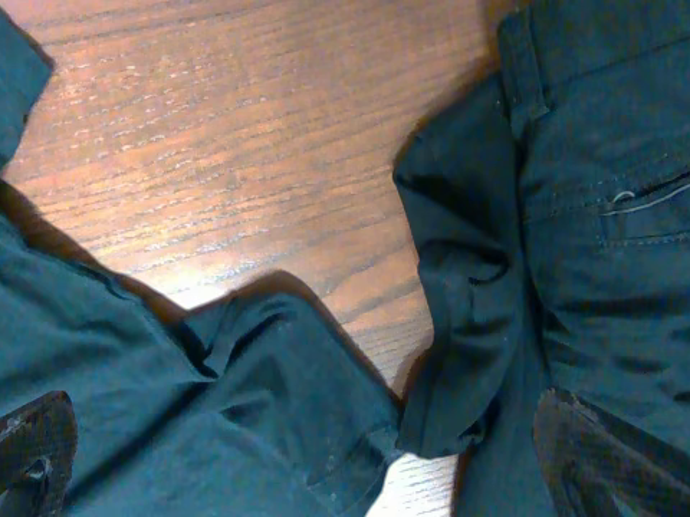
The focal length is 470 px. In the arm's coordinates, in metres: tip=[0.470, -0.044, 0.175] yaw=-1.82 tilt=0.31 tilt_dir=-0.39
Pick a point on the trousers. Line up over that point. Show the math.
Trousers: at (650, 216)
Going straight down, the gripper lands at: (288, 279)
Gap right in the picture: about 0.167 m
Gap up in the picture: about 0.040 m
Picture right, in the arm's axes = (cos(yaw), sin(yaw)) = (cos(-1.82), sin(-1.82)) = (-0.247, -0.969)
Picture up, in the arm's axes = (-sin(yaw), cos(yaw)) = (0.969, -0.247)
Move = gap right * picture right + gap up * picture up = 0.167 * (-0.247, -0.969) + 0.040 * (0.969, -0.247) = (-0.002, -0.172) m
New position = tip + move = (0.470, -0.044) + (-0.002, -0.172) = (0.468, -0.216) m
Length of the move = sqrt((-0.002)^2 + (-0.172)^2) = 0.172 m
Lined up before moving (within 0.02 m)? 0.172 >= 0.02, so no
